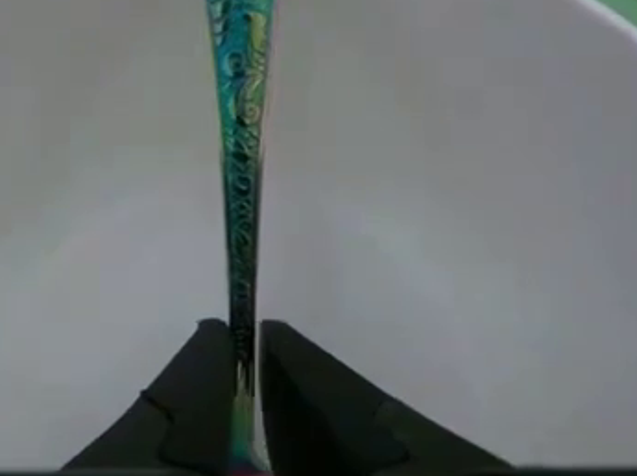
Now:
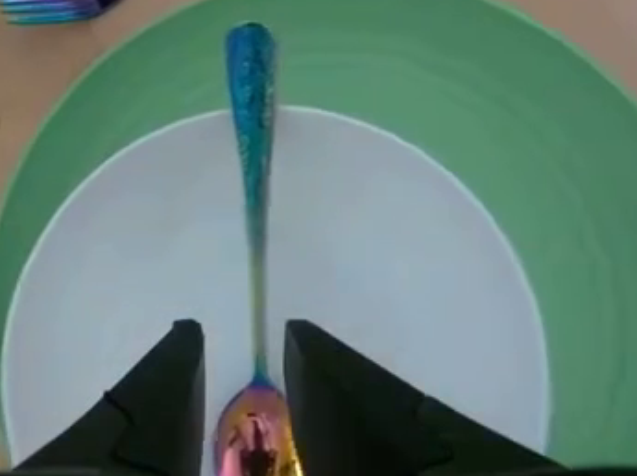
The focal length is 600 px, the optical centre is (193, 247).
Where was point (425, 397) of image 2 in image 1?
on the gripper
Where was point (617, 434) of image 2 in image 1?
out of view
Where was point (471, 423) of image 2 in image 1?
on the gripper
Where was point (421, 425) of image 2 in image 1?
on the gripper
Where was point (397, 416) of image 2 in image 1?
on the gripper
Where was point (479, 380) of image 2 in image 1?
out of view
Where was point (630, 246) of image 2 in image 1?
out of view
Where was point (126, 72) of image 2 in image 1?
out of view
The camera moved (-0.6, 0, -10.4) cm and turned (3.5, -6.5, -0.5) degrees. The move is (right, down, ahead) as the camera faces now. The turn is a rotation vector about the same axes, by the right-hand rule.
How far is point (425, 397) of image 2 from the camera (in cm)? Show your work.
Same point in image 1: it moves with the camera, so can't triangulate
Depth ≈ 7.4 cm
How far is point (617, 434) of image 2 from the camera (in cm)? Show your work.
Same point in image 1: out of view, so can't triangulate
Depth ≈ 19.5 cm
